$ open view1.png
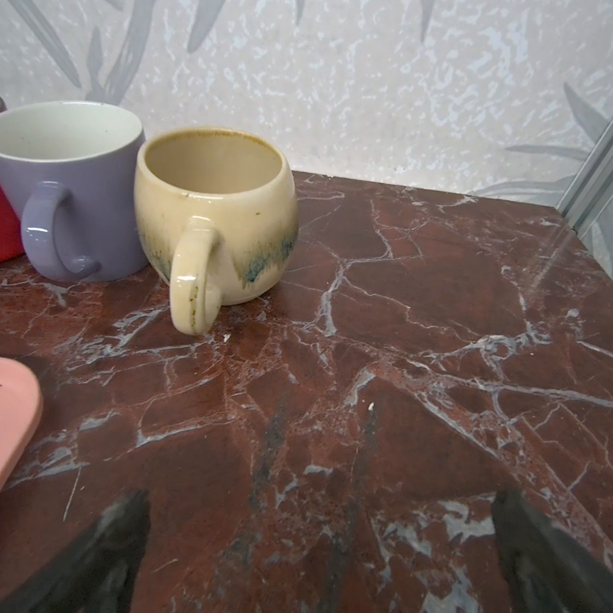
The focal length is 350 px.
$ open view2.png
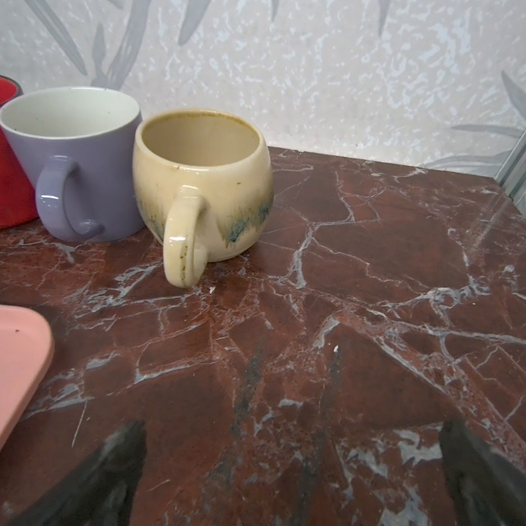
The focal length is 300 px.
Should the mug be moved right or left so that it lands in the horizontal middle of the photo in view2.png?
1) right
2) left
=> 1)
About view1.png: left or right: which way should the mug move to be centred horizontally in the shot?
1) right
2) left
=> 1)
